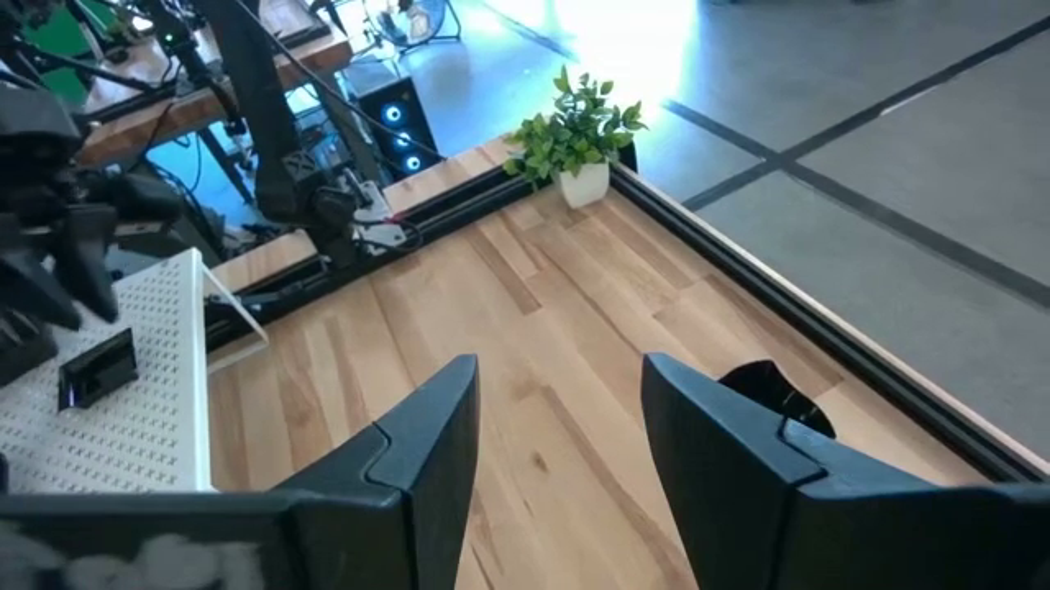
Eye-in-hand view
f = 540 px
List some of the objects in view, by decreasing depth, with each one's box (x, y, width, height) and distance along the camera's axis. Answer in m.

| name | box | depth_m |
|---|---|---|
| potted green plant | [504, 66, 142, 142] | 0.627 |
| black plastic part | [57, 328, 81, 83] | 0.443 |
| white pegboard | [0, 249, 210, 244] | 0.393 |

